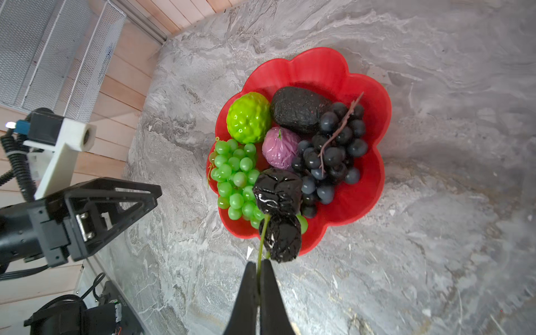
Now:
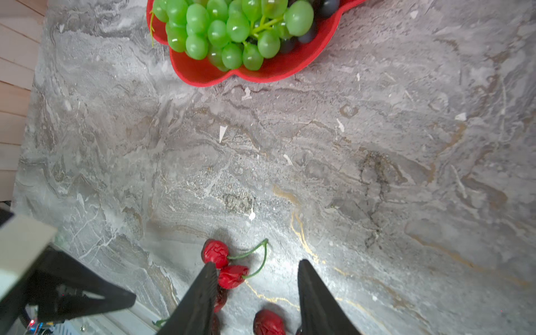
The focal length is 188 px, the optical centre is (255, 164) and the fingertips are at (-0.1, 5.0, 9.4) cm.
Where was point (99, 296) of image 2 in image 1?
out of view
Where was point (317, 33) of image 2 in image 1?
[317, 216]
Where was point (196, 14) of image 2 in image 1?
[235, 200]
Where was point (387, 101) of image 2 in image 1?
[370, 275]
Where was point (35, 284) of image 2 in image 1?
out of view
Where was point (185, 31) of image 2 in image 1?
[229, 202]
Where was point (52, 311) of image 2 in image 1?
out of view
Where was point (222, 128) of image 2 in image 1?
[250, 249]
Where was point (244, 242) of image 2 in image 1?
out of view
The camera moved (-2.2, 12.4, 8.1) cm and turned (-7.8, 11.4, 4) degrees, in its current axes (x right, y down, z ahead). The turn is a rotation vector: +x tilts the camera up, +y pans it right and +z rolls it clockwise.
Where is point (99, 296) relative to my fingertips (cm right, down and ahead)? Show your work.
Same point in image 1: out of view, so can't triangulate
Depth ≈ 17.7 cm
Right of the camera ≈ -14.7 cm
Down from the camera ≈ 11.8 cm
From the fingertips = (right, down, depth) - fingertips = (-14.7, 11.8, 17.7) - (-0.1, 5.0, 9.4) = (-14.6, 6.8, 8.3) cm
Between the fingers? no
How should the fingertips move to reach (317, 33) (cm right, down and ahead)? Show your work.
Same point in image 1: (317, 216)
Lens distortion: small, but non-square pixels can throw off triangulation
Depth ≈ 15.7 cm
Right of the camera ≈ 5.3 cm
Down from the camera ≈ -10.2 cm
From the fingertips = (right, down, depth) - fingertips = (5.3, -10.2, 15.7) - (-0.1, 5.0, 9.4) = (5.4, -15.2, 6.3) cm
Between the fingers? no
